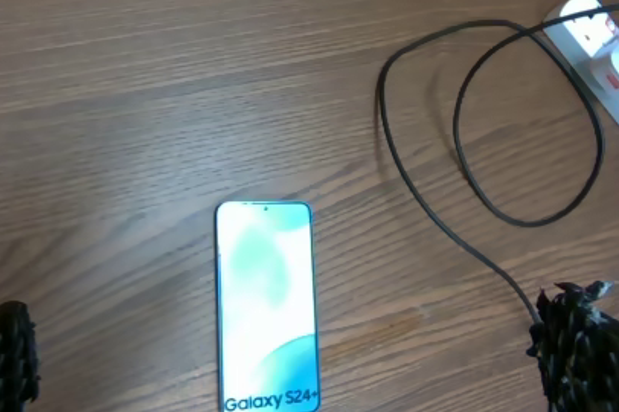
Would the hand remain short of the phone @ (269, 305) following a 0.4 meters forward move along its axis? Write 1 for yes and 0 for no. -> 0
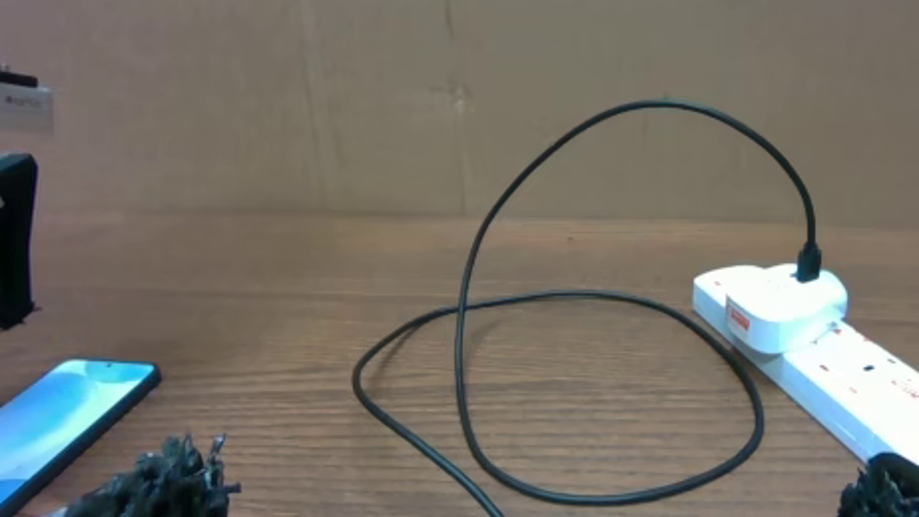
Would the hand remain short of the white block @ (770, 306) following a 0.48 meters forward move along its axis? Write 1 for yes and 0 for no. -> 0
